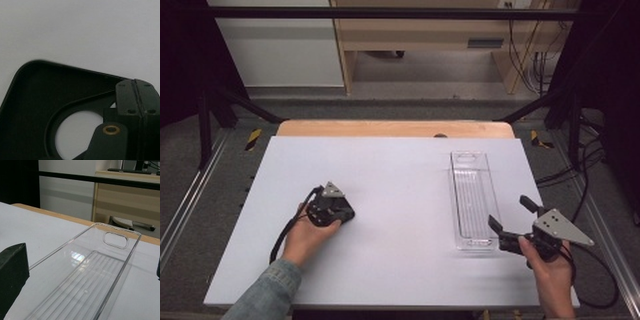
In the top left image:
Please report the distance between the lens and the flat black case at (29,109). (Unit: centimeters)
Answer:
10.2 centimeters
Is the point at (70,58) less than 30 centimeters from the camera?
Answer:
yes
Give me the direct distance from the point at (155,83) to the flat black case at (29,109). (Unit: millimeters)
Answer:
70 millimeters
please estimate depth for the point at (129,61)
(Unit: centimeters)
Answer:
12.3 centimeters
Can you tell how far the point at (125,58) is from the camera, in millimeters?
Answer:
125 millimeters
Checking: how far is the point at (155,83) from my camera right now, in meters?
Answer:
0.116 meters
